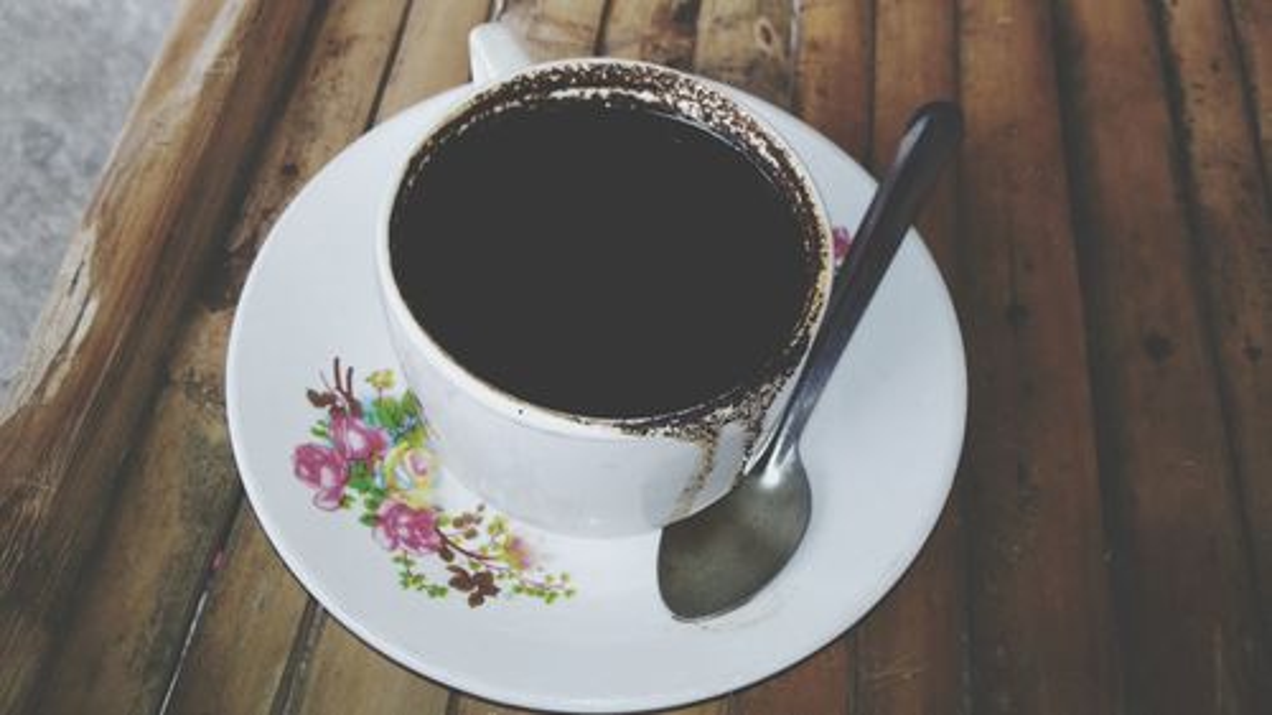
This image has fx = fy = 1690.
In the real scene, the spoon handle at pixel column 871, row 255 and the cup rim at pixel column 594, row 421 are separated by 6.0 centimeters, point to point.
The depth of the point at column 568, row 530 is 32.9 centimeters.
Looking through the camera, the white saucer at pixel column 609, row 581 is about 32.6 centimeters away.
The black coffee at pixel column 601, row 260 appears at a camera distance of 32.6 centimeters.
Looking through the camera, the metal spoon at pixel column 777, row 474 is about 33.8 centimeters away.
